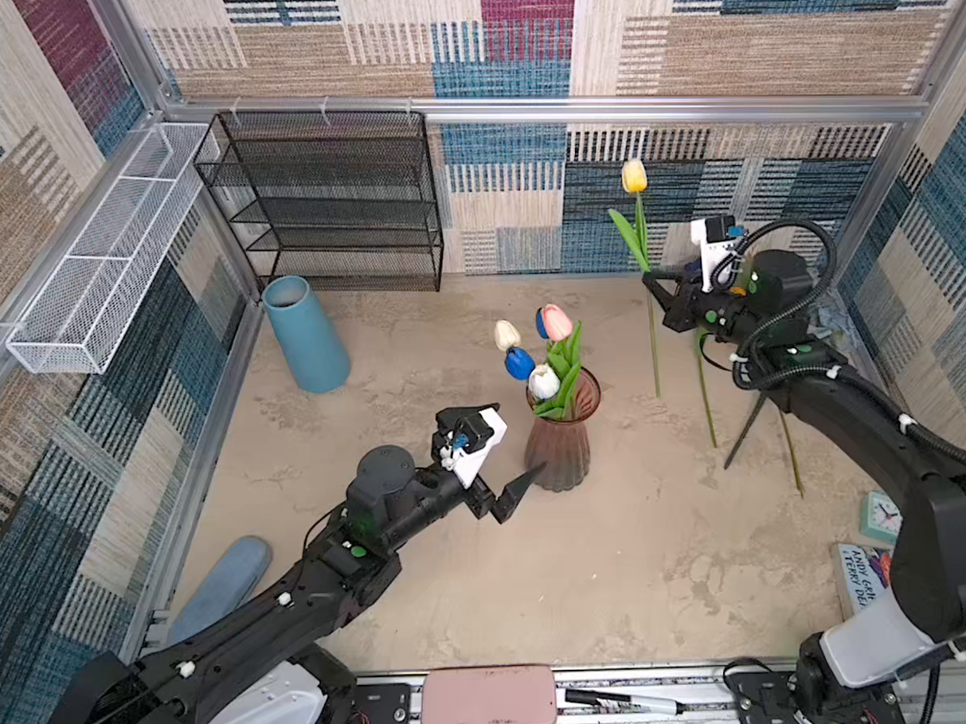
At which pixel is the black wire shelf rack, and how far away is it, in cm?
(349, 200), 113.2 cm
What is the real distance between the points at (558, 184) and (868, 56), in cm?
52.9
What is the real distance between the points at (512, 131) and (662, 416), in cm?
55.0
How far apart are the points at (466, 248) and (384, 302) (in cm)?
19.7
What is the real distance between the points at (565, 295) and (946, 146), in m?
0.676
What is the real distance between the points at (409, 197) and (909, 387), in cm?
95.9
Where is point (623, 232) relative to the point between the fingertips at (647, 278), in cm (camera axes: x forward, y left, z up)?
-3.4, 4.1, 6.0
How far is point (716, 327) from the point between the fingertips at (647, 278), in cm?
13.9
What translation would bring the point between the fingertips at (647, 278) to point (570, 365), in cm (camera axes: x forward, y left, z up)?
-6.9, 11.5, -12.0
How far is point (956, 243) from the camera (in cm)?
93.0
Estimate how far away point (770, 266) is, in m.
0.674
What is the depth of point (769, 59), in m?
0.943
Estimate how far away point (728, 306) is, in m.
0.747
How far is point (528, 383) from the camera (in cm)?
71.9
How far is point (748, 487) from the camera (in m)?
0.960
